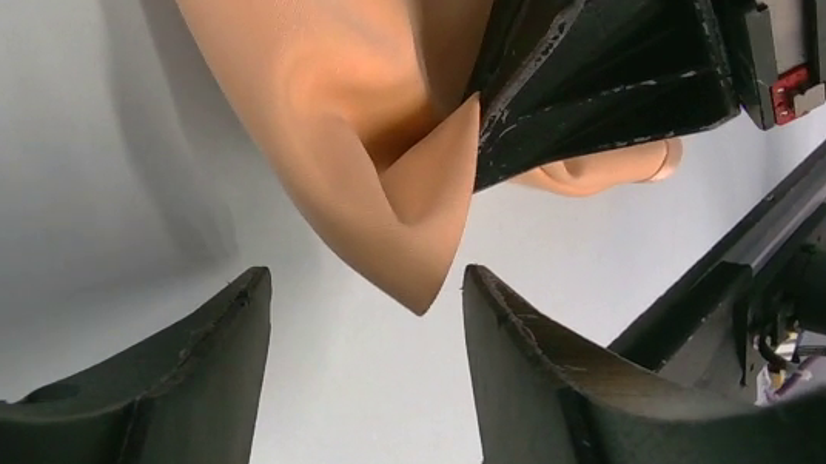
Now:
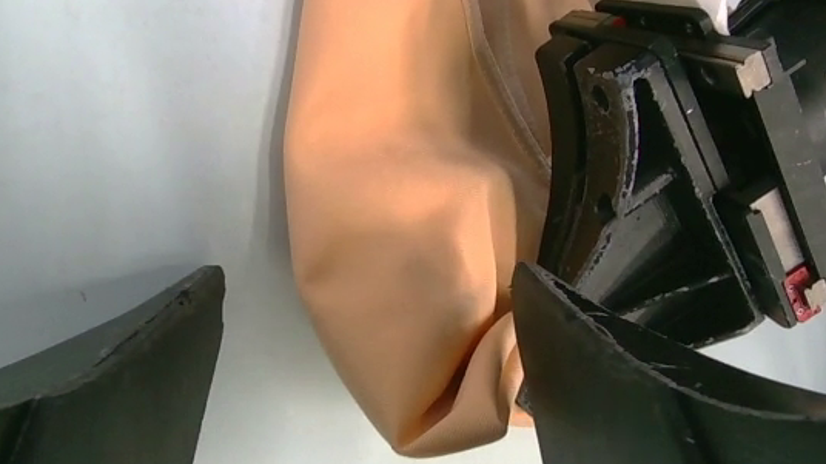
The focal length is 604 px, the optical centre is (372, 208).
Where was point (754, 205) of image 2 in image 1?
moved
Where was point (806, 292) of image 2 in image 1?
moved
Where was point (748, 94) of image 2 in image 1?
moved
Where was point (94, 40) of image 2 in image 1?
out of view
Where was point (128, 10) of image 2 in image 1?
out of view
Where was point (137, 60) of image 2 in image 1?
out of view
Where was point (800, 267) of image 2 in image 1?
moved
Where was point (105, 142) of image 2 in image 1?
out of view
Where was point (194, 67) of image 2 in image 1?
out of view
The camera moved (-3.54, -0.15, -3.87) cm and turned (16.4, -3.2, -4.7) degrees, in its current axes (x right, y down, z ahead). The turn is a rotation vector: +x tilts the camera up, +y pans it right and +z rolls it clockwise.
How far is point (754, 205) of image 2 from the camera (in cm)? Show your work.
Same point in image 1: it moved, so can't triangulate
Depth ≈ 16.0 cm
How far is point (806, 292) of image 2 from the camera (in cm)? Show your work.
Same point in image 1: it moved, so can't triangulate
Depth ≈ 17.0 cm
